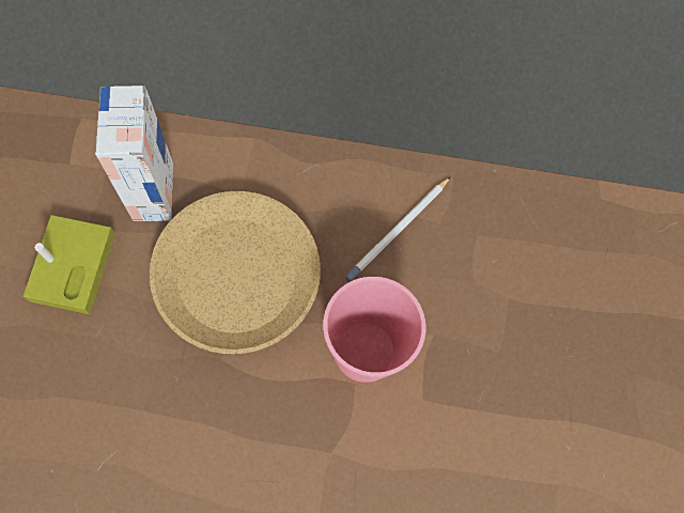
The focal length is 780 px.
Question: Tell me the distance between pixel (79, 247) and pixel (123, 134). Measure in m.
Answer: 0.143

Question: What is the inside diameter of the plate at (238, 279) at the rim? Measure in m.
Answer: 0.139

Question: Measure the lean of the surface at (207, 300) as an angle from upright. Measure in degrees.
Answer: 90

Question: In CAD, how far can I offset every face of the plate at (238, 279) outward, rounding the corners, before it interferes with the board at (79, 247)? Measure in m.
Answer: 0.043

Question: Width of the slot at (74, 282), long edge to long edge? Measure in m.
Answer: 0.014

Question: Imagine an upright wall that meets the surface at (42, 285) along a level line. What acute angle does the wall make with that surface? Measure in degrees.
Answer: 90

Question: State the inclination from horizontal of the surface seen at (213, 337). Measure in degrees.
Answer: 40

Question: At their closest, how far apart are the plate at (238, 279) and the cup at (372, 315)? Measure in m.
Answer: 0.027

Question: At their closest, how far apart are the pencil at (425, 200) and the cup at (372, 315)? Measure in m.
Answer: 0.035

